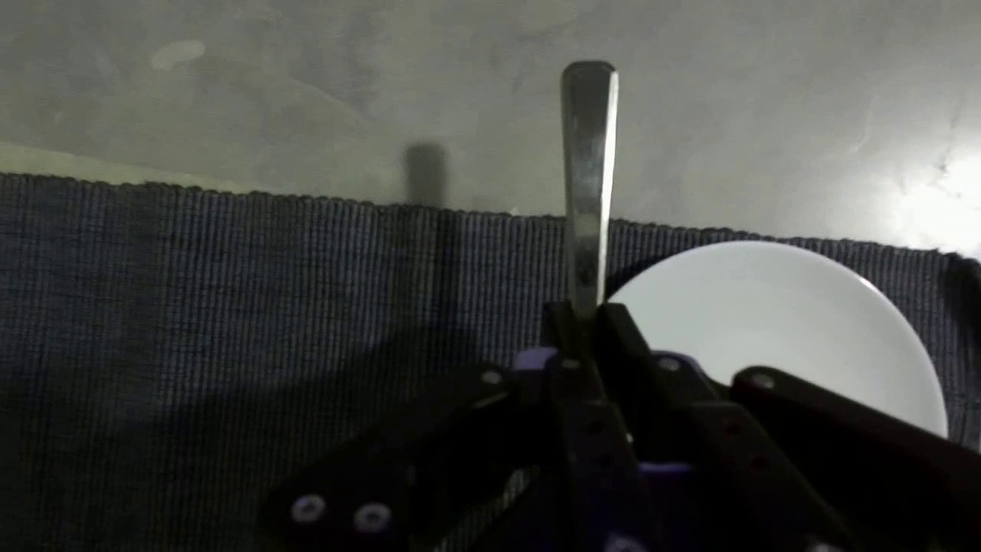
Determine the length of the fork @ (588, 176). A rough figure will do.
approx. 0.07 m
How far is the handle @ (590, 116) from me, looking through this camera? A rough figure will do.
approx. 0.16 m
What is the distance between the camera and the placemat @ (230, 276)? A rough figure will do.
approx. 0.22 m
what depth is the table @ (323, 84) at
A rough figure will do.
approx. 0.22 m
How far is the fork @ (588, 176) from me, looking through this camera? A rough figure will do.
approx. 0.16 m
